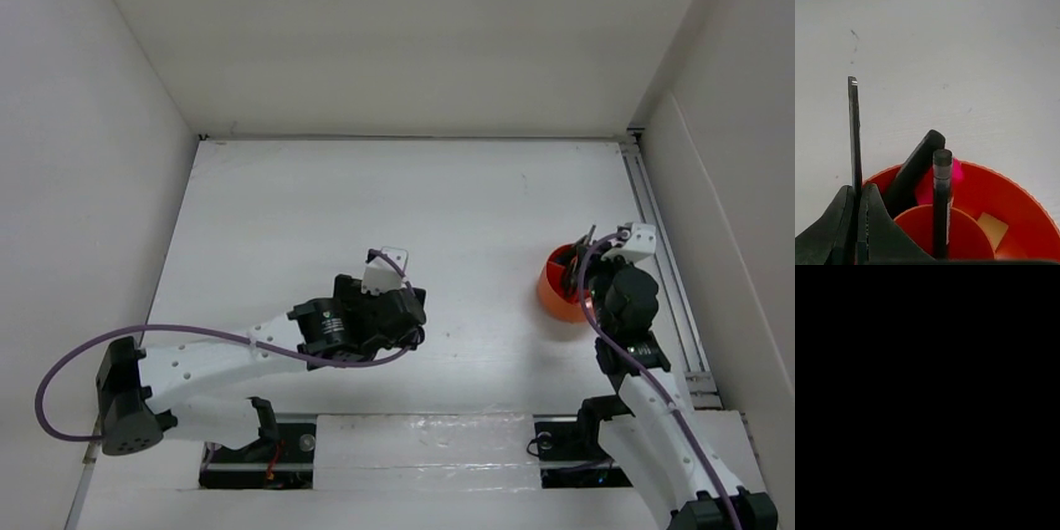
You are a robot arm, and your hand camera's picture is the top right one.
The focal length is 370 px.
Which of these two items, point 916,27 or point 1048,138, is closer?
point 1048,138

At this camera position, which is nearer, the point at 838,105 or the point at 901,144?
the point at 901,144

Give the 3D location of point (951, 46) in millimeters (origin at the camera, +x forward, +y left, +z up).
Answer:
(445, -27, 102)

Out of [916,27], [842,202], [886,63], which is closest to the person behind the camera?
[842,202]

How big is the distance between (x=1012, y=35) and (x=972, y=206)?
0.247 metres

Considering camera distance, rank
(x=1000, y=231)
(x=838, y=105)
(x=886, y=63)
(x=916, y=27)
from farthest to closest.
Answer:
1. (x=916, y=27)
2. (x=886, y=63)
3. (x=838, y=105)
4. (x=1000, y=231)

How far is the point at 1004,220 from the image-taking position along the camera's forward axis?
0.273 metres

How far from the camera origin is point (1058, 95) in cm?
39.7

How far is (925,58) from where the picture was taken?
1.433 feet

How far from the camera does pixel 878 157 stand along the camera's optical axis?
363 millimetres

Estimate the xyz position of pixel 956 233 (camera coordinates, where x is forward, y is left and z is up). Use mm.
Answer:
(214, -16, -58)

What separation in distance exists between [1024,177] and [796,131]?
23.5 cm

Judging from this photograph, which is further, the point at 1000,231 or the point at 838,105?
the point at 838,105

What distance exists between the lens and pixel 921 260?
0.076 metres

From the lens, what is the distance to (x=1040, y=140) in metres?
0.367

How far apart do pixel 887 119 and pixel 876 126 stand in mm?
14

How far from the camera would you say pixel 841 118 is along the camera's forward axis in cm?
39.2

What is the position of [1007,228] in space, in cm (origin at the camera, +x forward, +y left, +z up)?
(27.4, -5.7, -7.0)

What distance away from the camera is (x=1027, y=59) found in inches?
16.82

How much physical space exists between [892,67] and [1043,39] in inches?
6.90

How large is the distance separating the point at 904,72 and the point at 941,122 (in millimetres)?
83

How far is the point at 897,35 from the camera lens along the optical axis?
46.0 centimetres

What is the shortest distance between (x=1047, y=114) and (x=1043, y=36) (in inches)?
4.40
